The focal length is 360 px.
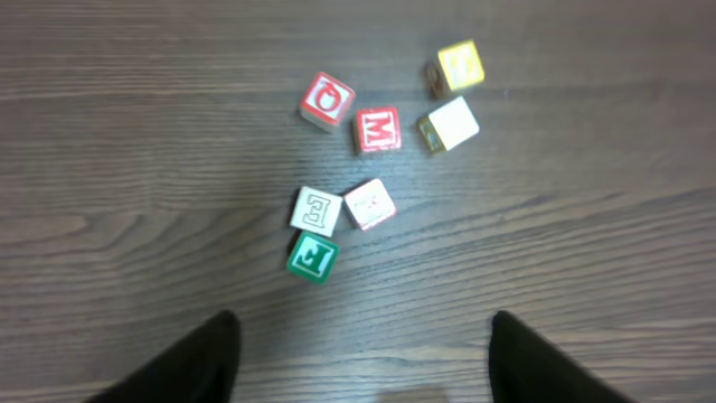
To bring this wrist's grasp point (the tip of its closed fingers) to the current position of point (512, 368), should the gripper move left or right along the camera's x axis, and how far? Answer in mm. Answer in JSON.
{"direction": "right", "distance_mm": 34}

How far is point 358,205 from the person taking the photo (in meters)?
0.260

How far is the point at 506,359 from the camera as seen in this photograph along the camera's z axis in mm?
82

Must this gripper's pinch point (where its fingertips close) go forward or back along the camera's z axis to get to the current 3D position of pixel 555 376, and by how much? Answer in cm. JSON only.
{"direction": "back", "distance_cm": 3.2}

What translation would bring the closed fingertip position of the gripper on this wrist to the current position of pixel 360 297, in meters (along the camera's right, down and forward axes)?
(0.002, 0.042, 0.196)

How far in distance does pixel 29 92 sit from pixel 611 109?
1.531ft

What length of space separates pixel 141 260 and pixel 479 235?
26.6 cm

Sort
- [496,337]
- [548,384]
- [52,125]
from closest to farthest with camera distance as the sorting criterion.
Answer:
1. [548,384]
2. [496,337]
3. [52,125]

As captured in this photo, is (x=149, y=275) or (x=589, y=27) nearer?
(x=149, y=275)

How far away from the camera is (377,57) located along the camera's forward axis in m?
0.293

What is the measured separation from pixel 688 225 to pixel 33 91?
0.553 meters

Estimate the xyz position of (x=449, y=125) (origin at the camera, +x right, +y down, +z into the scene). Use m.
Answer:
(0.067, -0.057, 0.269)

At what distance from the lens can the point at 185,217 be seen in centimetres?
27.4

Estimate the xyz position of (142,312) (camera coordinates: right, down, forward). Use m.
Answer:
(-0.162, 0.083, 0.270)

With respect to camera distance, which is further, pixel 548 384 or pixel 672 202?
pixel 672 202

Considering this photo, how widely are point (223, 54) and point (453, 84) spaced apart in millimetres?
177

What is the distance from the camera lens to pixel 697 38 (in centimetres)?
33.1

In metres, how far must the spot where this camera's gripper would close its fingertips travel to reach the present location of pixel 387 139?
0.186

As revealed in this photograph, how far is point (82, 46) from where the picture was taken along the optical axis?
10.44 inches

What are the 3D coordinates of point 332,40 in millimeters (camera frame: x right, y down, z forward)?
(-21, -129, 289)

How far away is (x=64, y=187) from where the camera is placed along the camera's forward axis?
0.263 meters

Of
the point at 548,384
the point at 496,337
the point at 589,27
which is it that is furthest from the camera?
the point at 589,27

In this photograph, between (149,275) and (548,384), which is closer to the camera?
(548,384)

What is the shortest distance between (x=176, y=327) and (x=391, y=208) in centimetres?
18.5

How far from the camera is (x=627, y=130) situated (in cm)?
32.2

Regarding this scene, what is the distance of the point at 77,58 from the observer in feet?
0.868

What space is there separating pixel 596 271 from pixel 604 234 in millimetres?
33
